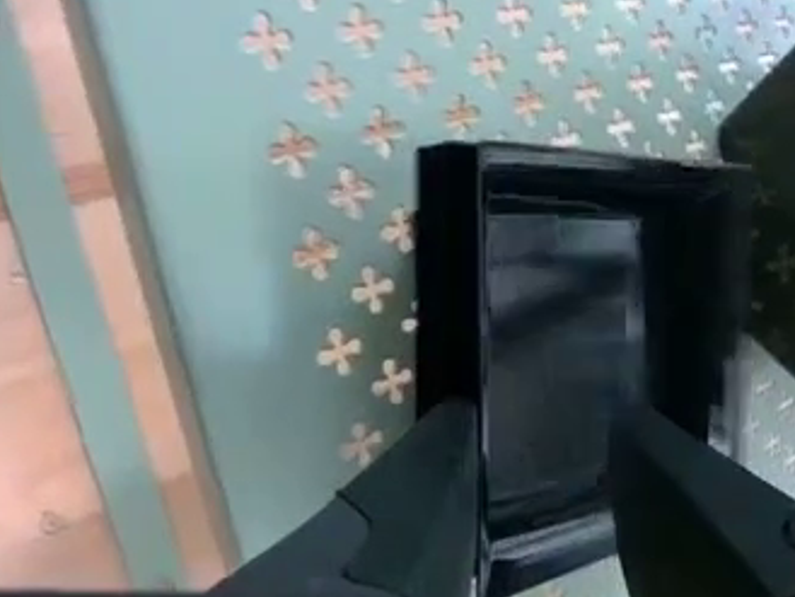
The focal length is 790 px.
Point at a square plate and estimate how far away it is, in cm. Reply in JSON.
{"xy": [569, 276], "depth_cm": 13.5}
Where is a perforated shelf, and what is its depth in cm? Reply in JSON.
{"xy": [431, 8], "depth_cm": 13.2}
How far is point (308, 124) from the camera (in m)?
0.120
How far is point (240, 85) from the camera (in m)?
0.113
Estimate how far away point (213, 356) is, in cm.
11.4
